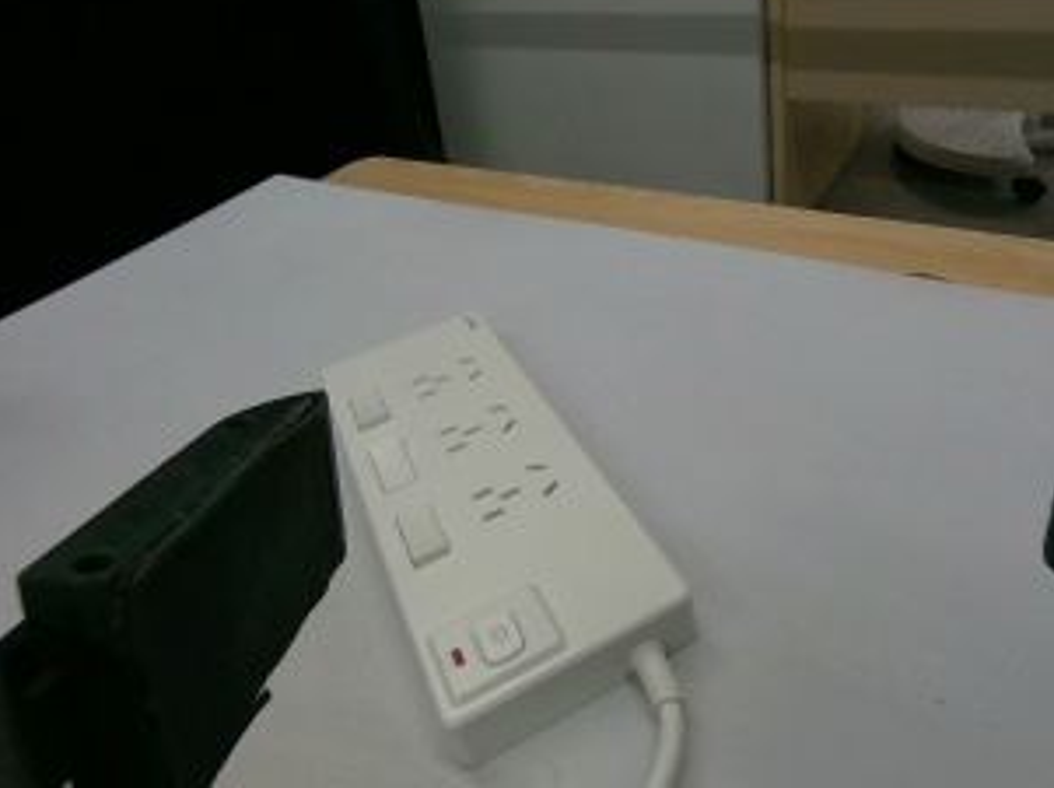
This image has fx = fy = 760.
Question: Does the power strip measure under 40 mm across?
Answer: No.

Question: In camera-relative terms, what left/right, up/down and forward/back movement carries the power strip @ [484, 534] to the position of the switch button @ [495, 635]? [mm] Count left and up and forward as positive.
Answer: -10, -24, -37

